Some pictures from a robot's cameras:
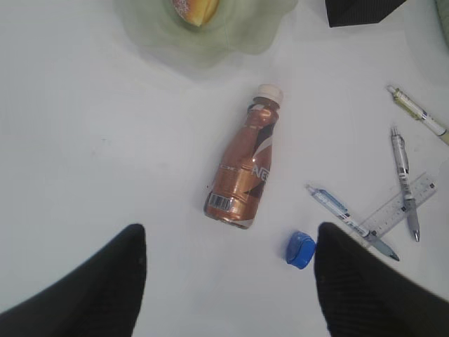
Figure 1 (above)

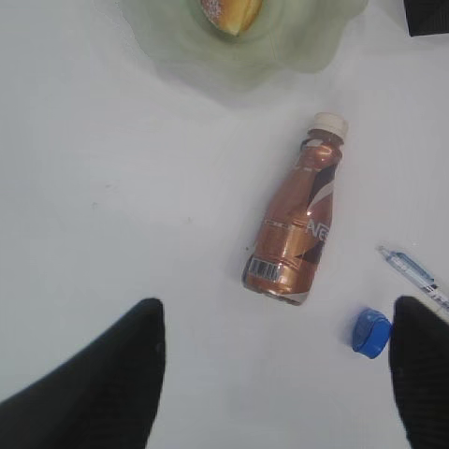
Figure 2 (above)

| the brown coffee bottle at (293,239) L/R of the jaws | right |
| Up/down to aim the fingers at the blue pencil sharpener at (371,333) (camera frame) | down |
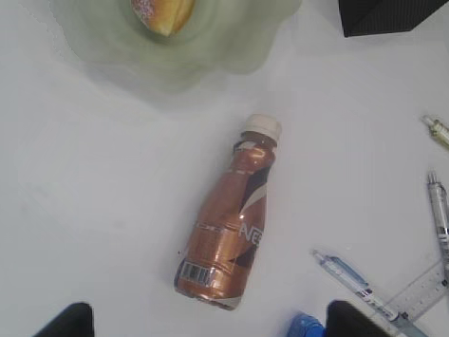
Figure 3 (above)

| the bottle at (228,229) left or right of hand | right |
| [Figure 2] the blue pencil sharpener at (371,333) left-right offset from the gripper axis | right by 3 in |
